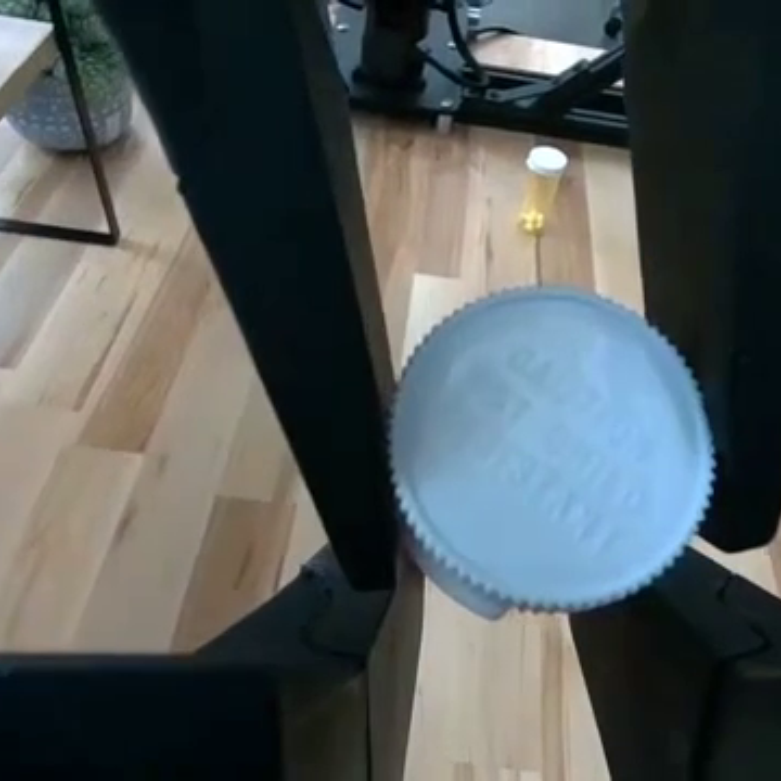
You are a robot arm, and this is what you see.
Q1. Would panning the wrist camera slightly right bring the yellow bottle at (545, 159) nearer the image centre?
A1. yes

Q2. Suppose the white cap at (554, 465) gets flicked horizontally so it crosses the whole picture before leaving. Does it go right or left?
A2. left

